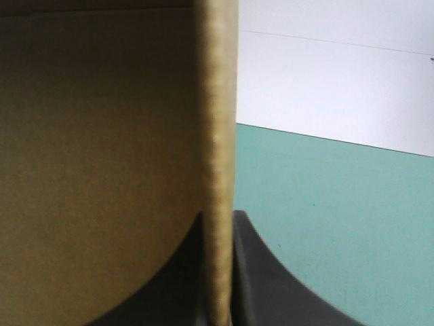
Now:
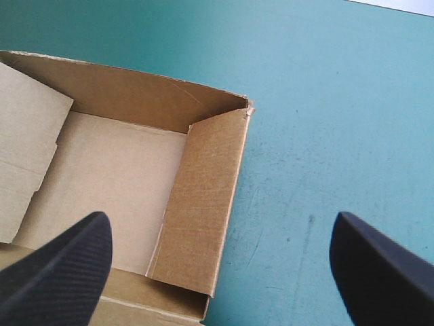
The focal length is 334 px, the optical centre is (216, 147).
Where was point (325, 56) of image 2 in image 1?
[302, 188]
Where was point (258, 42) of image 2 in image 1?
[239, 175]
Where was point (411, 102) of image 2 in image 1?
[388, 234]
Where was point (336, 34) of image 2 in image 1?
[311, 168]
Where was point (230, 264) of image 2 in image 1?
out of view
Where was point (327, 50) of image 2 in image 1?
[303, 182]
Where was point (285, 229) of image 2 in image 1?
out of view
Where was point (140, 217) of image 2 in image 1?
out of view
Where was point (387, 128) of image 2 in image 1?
[369, 261]
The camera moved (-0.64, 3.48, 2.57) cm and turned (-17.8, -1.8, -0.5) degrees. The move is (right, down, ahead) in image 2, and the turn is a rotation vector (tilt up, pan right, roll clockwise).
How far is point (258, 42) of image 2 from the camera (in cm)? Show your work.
Same point in image 1: (239, 175)
Lens distortion: small
Corrected for the turn = (239, 175) rotated by (17.8, 1.8, 0.5) degrees = (251, 70)
Disparity in y = 70 - 42 = 28 px
Pixels from centre = 70 - 147 = -77 px
Depth = (focal length · move down - pixels from centre · move ahead) / disparity = (334 · 3.48 - (-77) · 2.57) / 28 = (1162.32 - (-197.89)) / 28 = 1360.21 / 28 = 48.6 cm
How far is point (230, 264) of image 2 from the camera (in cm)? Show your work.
Same point in image 1: out of view, so can't triangulate
Depth ≈ 37.9 cm
